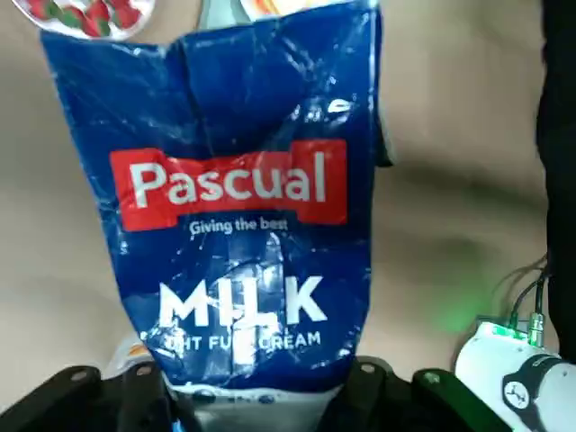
Query: Which is at a greater distance from the camera, the surface at (115, 375) or the surface at (113, 118)? Return JSON.
Result: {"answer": "surface at (115, 375)"}
Query: Am I right that the carton at (243, 206) is closer to the camera than the surface at (50, 97), or not? Return JSON.
Result: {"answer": true}
Query: Along the viewing direction, how far away is the surface at (534, 153) (centimeters)? Return JSON.
Result: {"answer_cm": 79.4}
Query: Which of the surface at (82, 267) and the surface at (400, 85) is the camera farther from? Return JSON.
Result: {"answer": "surface at (400, 85)"}
Query: Find the distance between the carton at (243, 206) and the surface at (115, 375). (in centimeters) Return JSON.
Result: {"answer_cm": 31.7}
Query: If you measured straight from the surface at (82, 267) to the surface at (534, 153) with a ruler, what would you get (centimeters)? Return JSON.
Result: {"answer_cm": 92.7}
Query: Determine the distance from the surface at (113, 118) to the surface at (50, 97). (in centimeters) Return JSON.
Result: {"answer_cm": 52.4}
Query: What's the range from the camera to the surface at (318, 324) (centimeters)? Return JSON.
Result: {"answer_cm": 8.4}
